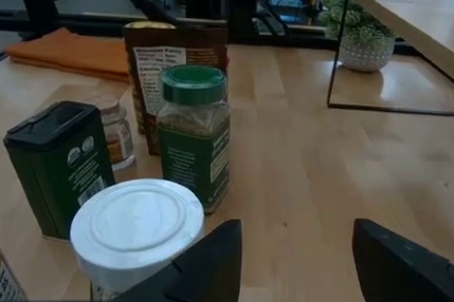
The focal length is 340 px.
Query: With a depth crop keeping only points closer than some threshold, which of the green screw cap at (193,86) or the white-lidded jar at (134,238) could be kept while the other is removed?
Result: The white-lidded jar.
Query: Dragging both straight at the camera, does the green screw cap at (193,86) reach it after the white-lidded jar at (134,238)?
Result: Yes.
Query: Picture a shutter sliding down over the image from the top. Which gets covered first: the green screw cap at (193,86) or the white-lidded jar at (134,238)?
Result: The green screw cap.
